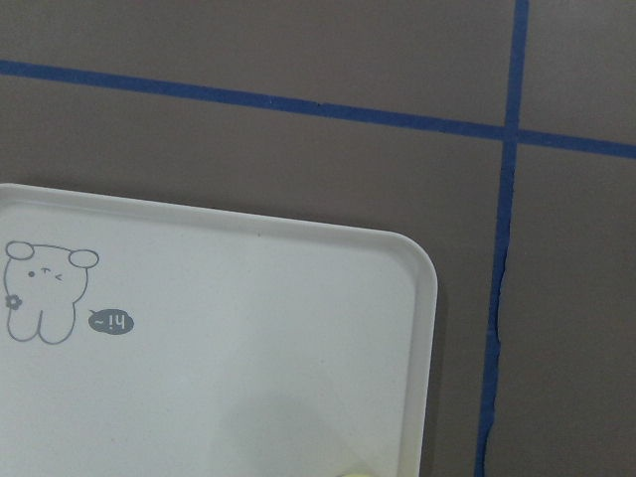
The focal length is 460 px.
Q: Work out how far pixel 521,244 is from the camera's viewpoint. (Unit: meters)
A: I'd estimate 0.312 m.
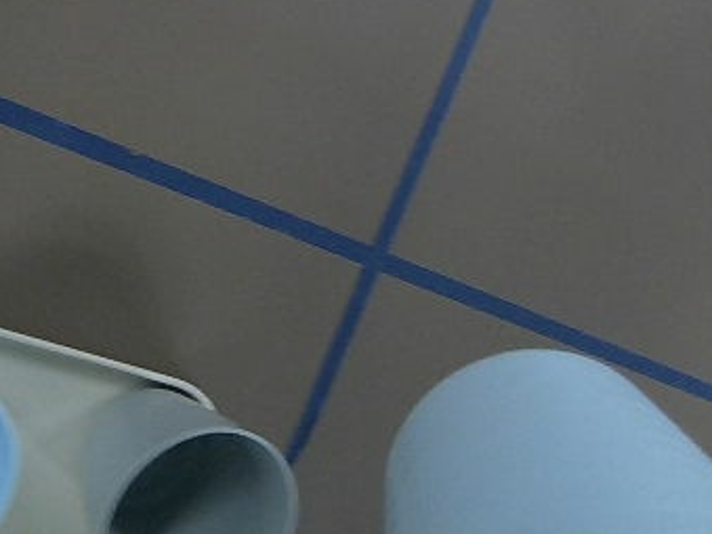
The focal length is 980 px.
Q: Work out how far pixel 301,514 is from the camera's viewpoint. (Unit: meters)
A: I'd estimate 0.477 m.
